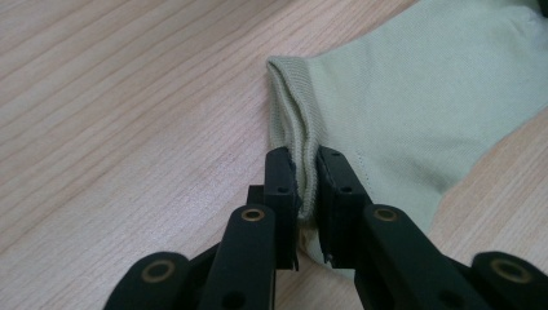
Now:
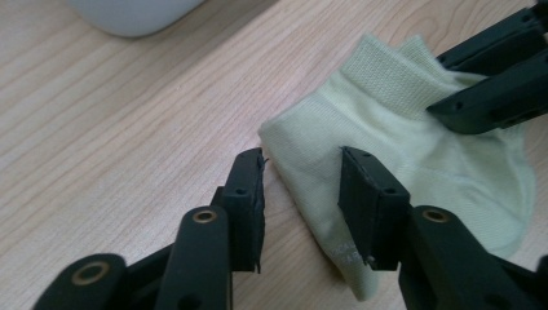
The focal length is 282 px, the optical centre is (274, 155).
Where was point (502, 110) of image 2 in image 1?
moved
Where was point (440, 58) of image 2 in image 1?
moved
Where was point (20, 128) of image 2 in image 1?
[121, 53]
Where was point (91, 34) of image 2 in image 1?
out of view
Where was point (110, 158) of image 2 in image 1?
[210, 85]
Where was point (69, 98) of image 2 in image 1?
[166, 29]
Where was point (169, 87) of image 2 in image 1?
[262, 25]
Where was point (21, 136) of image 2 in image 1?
[123, 60]
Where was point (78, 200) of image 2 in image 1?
[181, 121]
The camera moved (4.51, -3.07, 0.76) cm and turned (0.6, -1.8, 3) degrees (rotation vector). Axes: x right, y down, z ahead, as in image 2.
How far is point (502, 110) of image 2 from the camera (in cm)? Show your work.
Same point in image 1: it moved, so can't triangulate
Depth ≈ 10.3 cm
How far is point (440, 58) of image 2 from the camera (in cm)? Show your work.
Same point in image 1: it moved, so can't triangulate
Depth ≈ 11.7 cm
